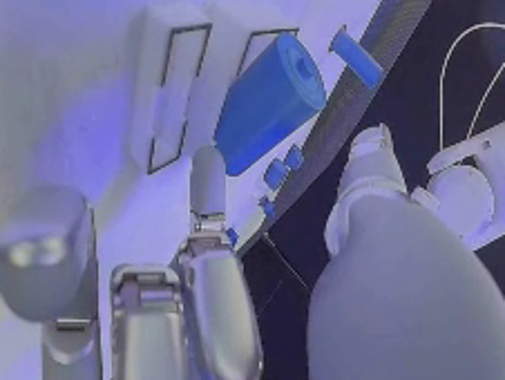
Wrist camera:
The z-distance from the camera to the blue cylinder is 4 inches.
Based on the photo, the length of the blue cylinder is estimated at 2 inches.
